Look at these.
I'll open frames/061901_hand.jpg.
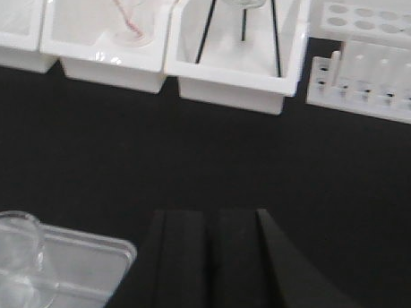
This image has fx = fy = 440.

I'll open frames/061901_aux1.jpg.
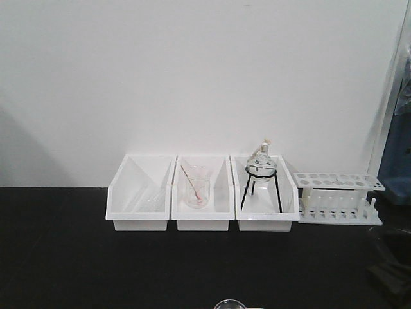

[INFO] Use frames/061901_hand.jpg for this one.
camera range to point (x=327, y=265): 410 millimetres.
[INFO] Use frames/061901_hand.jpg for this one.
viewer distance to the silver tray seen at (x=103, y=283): 383 millimetres.
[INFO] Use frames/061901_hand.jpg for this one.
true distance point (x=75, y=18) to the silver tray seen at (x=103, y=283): 361 millimetres.
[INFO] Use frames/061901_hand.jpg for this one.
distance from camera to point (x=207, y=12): 603 millimetres.
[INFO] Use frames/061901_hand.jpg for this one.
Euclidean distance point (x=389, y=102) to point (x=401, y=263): 229 millimetres.
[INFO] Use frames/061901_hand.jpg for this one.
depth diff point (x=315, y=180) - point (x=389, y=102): -81 millimetres.
